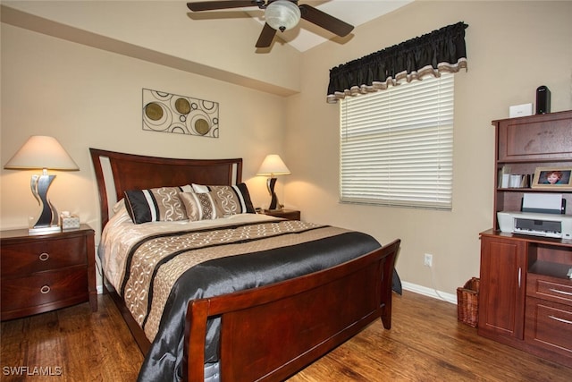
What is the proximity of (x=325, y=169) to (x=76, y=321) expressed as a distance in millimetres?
3076

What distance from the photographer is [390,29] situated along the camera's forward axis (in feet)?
10.3

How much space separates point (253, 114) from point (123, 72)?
66.0 inches

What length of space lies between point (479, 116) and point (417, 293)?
71.8 inches

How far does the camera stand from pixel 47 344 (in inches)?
79.6

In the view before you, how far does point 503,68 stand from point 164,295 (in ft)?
10.0

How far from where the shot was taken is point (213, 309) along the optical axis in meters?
1.14

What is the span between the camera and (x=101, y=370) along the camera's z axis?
175cm

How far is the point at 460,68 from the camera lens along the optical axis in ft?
8.59

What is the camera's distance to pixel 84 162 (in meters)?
2.88

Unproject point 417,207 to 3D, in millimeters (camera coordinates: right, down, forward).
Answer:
(1378, 168, 3021)

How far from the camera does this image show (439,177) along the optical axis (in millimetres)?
2865

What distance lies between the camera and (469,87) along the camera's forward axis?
2627 mm

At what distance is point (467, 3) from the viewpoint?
2.60m

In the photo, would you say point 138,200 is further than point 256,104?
No

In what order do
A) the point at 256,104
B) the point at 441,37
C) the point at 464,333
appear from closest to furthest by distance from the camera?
the point at 464,333
the point at 441,37
the point at 256,104

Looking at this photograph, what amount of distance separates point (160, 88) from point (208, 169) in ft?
3.51

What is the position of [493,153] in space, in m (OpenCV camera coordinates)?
(1.80, -0.33, 2.50)

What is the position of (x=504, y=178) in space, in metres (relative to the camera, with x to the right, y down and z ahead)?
(1.70, -0.10, 2.25)

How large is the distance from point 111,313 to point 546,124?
146 inches

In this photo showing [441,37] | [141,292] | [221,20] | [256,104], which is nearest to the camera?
[141,292]

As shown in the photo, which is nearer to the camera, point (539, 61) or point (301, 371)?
point (301, 371)

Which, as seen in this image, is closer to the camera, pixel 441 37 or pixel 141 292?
pixel 141 292
